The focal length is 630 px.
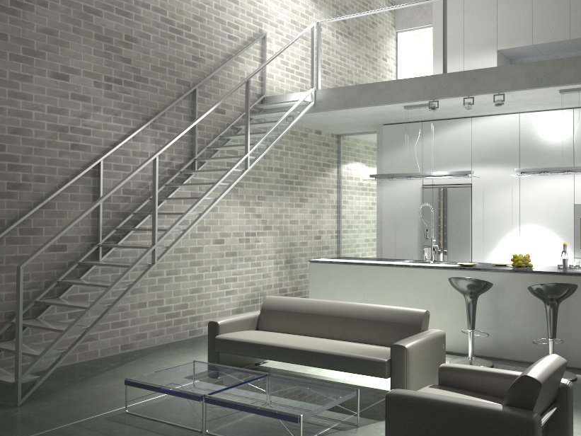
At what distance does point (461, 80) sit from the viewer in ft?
24.4

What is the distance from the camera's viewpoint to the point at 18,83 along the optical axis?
609cm

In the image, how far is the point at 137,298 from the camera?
731cm

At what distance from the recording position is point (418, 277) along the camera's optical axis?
733 centimetres

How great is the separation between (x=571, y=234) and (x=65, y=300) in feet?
20.3

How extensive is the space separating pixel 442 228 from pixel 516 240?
3.47 ft

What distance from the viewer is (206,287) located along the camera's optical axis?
825 centimetres

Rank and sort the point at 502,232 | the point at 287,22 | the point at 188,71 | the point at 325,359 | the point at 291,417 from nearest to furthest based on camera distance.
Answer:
the point at 291,417 < the point at 325,359 < the point at 188,71 < the point at 502,232 < the point at 287,22

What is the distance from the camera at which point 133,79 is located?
23.7 feet

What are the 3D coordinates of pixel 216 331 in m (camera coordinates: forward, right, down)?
(6.02, -0.70, 1.08)

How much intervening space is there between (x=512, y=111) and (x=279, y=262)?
13.1 feet

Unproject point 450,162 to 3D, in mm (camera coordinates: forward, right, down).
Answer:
(9075, 2336, -811)

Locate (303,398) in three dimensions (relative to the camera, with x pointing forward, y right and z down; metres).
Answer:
(4.41, 0.09, 1.26)

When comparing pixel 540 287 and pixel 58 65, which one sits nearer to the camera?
pixel 540 287

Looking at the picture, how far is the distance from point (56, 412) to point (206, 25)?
206 inches

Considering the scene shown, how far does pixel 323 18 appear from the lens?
1053cm

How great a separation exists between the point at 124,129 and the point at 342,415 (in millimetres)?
4069

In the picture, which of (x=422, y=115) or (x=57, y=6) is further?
(x=422, y=115)

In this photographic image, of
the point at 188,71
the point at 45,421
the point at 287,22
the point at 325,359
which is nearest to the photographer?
the point at 45,421

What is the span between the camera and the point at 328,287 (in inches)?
317

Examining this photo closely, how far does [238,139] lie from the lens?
8.76m

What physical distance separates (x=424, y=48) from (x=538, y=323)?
748cm

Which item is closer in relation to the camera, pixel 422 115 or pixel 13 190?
pixel 13 190
